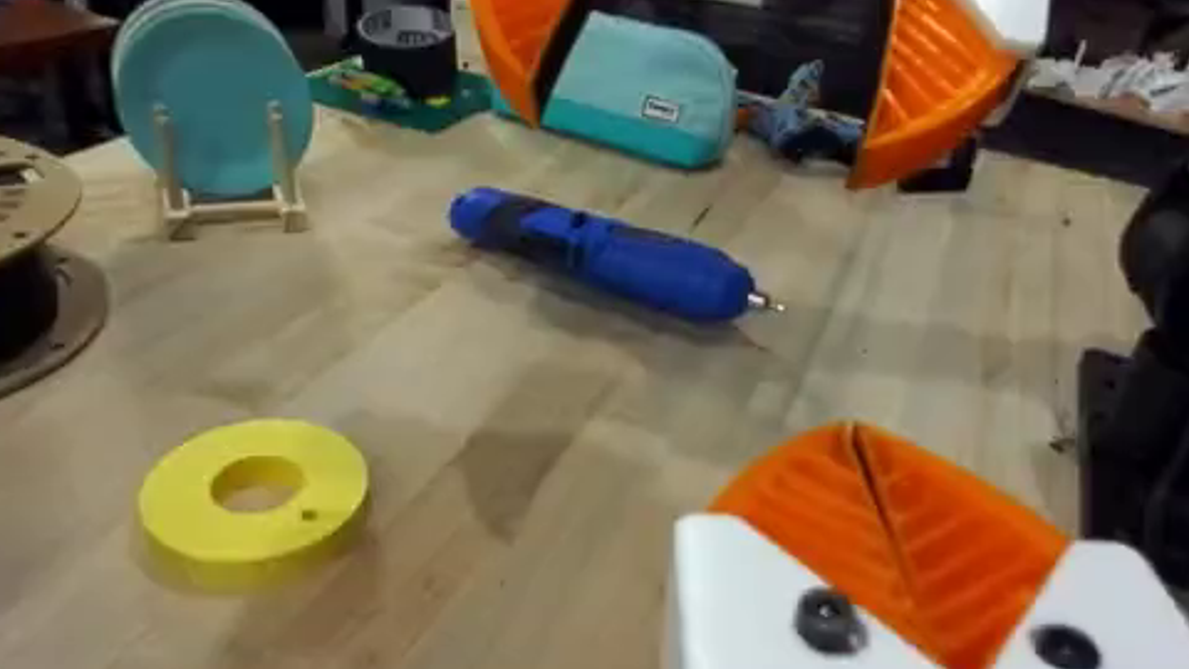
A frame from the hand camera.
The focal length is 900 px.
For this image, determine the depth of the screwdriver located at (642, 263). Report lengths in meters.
0.544 meters
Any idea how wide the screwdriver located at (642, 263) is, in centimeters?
4.3 centimeters
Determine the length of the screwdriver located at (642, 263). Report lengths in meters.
0.223 meters
